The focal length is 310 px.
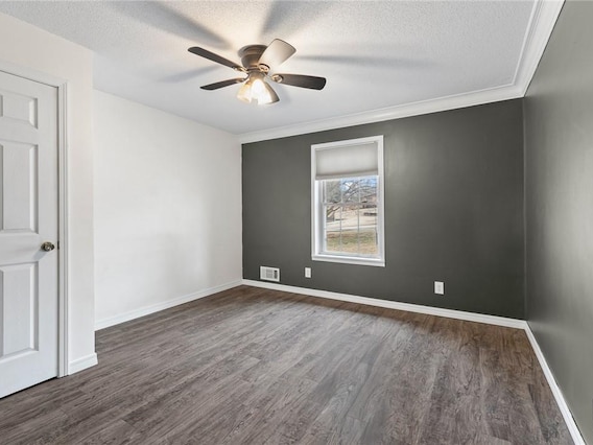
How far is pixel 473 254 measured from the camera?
354cm

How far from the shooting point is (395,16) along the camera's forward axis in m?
2.07

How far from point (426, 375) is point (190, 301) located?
9.97 ft

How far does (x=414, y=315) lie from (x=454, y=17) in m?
2.94

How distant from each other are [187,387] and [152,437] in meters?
0.50

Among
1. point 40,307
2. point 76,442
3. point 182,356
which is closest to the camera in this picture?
point 76,442

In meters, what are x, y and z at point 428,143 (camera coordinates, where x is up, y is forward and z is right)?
(0.93, 3.75, 1.55)

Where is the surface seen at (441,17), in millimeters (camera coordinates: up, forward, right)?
(1354, 2106, 950)

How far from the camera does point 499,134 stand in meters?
3.38

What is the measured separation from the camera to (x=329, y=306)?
404cm

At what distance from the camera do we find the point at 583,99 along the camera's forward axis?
163cm

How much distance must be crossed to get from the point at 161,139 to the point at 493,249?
4.05 m

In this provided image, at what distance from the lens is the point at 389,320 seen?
3.55 m

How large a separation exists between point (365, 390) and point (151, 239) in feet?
9.55

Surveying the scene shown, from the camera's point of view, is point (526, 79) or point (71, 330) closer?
point (71, 330)

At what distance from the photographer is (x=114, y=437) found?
165 cm

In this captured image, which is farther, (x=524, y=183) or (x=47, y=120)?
(x=524, y=183)

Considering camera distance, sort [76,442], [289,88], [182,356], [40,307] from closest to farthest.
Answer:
[76,442], [40,307], [182,356], [289,88]

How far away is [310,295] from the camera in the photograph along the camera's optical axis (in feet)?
15.0

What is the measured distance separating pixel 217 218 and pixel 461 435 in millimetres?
3850

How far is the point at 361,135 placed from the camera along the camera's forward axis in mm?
4172

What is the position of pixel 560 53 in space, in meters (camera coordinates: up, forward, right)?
(1.04, 2.00, 1.62)

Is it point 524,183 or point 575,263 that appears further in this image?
point 524,183
